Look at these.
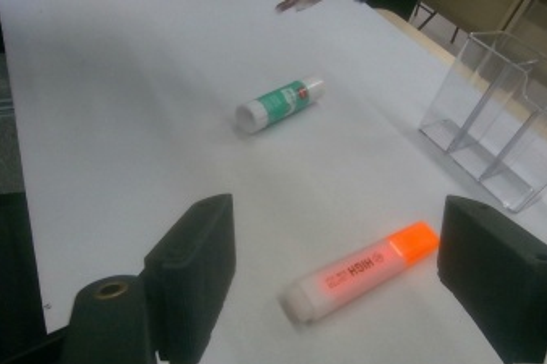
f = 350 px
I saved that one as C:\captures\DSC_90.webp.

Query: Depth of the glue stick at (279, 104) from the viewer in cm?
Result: The z-distance from the camera to the glue stick at (279, 104) is 30.3 cm.
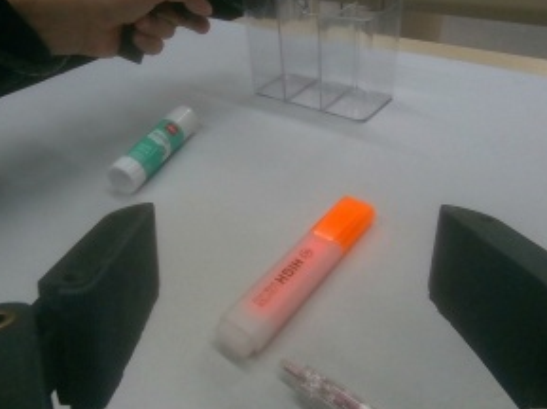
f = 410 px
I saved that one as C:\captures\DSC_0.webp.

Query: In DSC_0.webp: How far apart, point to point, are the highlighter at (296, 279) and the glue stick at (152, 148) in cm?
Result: A string stretched from the highlighter at (296, 279) to the glue stick at (152, 148) would measure 16.7 cm.
